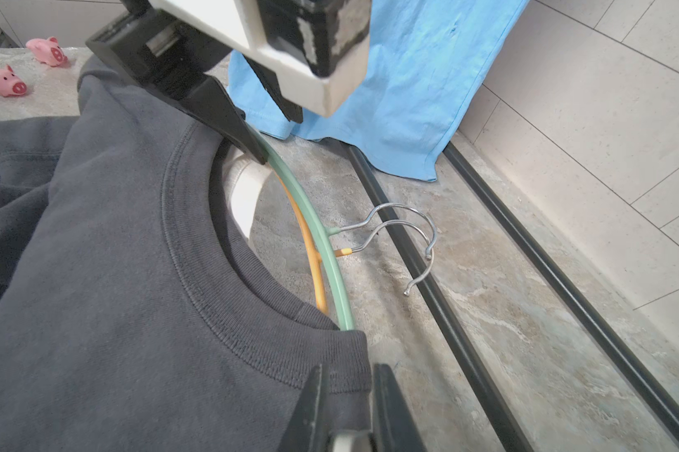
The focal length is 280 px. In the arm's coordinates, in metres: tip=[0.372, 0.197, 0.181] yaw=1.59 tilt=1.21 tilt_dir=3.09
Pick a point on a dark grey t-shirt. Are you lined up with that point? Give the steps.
Dark grey t-shirt: at (145, 342)
Spot straight below the gripper: (308, 439)
Error right in the picture ≈ -0.082 m
Error up in the picture ≈ 0.016 m
Picture right, in the arm's axes = (cos(yaw), sin(yaw)) = (cos(1.59), sin(1.59)) = (-0.019, 1.000)
Picture up, in the arm's axes = (-sin(yaw), cos(yaw)) = (-1.000, -0.019)
Move = error right × picture right + error up × picture up = -0.082 × (-0.019, 1.000) + 0.016 × (-1.000, -0.019) = (-0.014, -0.082) m
Target = tip + move = (0.372, 0.197) + (-0.014, -0.082) = (0.358, 0.115) m
Distance to move = √((-0.014)² + (-0.082)²) = 0.083 m
Lined up (within 0.02 m)? 0.083 ≥ 0.02, so no
